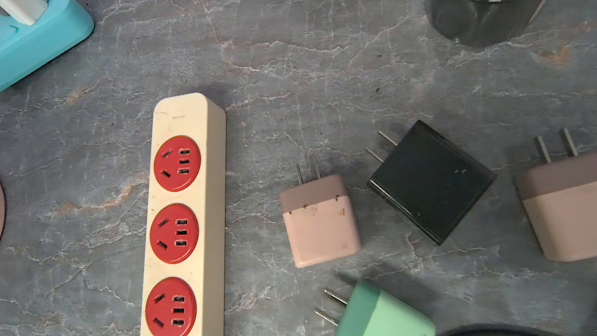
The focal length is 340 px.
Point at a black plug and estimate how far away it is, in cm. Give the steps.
Position in the image: (430, 179)
Edges: (394, 207), (448, 141)
Span in the image = √((448 - 394)² + (207 - 141)²) = 85 px
Actual span ≈ 4.6 cm
Depth = focal length × actual span / span in the image = 340 × 4.6 / 85 = 18.4 cm
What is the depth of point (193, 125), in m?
0.237
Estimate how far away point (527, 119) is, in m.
0.206
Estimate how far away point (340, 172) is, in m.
0.232
